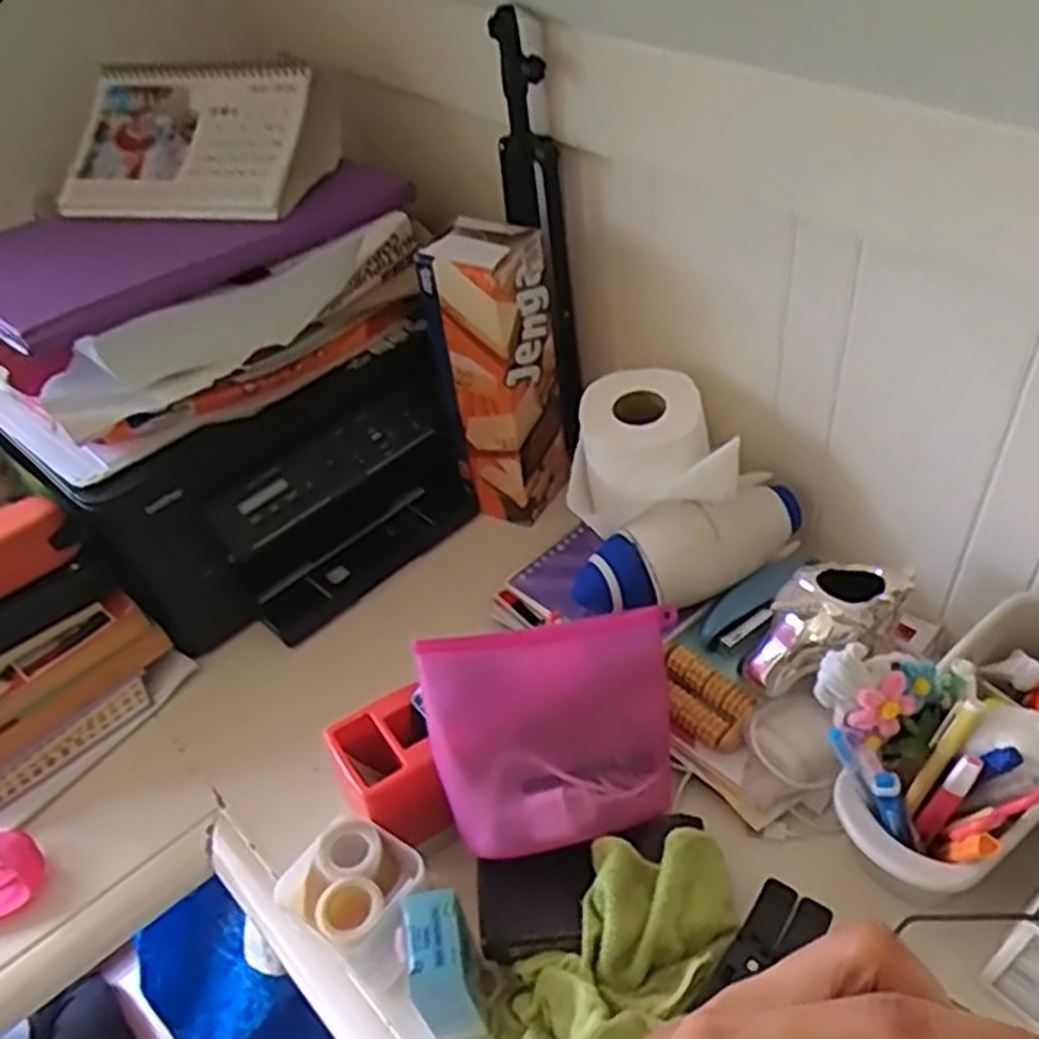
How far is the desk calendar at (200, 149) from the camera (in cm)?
80.2
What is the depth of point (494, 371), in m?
0.770
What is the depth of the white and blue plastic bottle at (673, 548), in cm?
71.2
